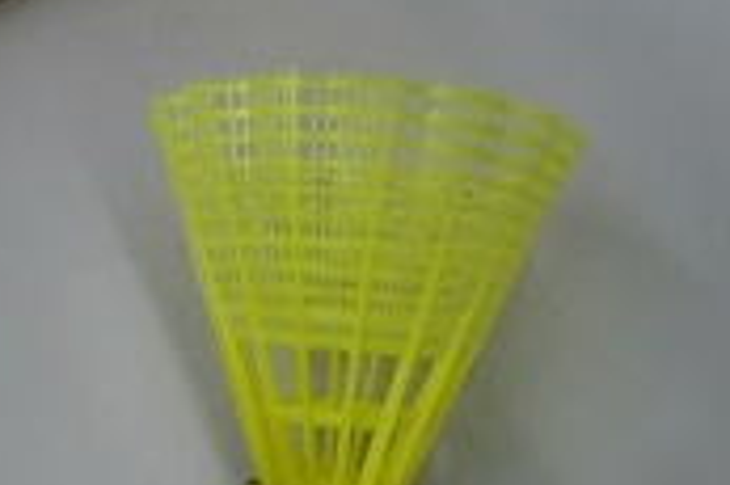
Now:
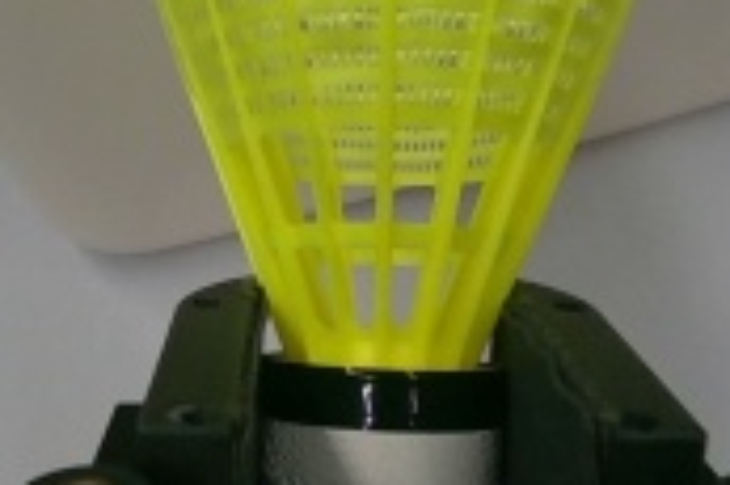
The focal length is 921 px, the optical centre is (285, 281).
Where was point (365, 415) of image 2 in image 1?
moved
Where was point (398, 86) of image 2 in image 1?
moved
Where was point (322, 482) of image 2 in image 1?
moved
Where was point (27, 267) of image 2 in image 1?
out of view
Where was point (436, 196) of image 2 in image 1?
moved
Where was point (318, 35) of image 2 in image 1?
moved
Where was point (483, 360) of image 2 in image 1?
on the gripper
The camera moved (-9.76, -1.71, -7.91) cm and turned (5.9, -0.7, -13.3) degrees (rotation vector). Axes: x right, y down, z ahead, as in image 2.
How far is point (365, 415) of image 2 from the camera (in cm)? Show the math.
In image 1: it moved, so can't triangulate
Estimated depth ~ 8.8 cm
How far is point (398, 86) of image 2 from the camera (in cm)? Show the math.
In image 1: it moved, so can't triangulate
Estimated depth ~ 8.2 cm
